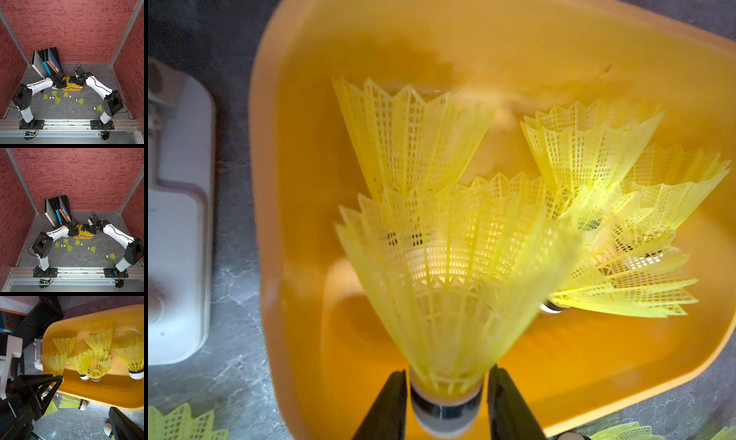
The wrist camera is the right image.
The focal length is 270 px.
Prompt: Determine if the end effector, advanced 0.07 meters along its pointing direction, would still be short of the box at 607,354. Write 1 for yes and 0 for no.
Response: 0

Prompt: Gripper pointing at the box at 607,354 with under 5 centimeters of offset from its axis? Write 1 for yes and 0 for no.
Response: 0

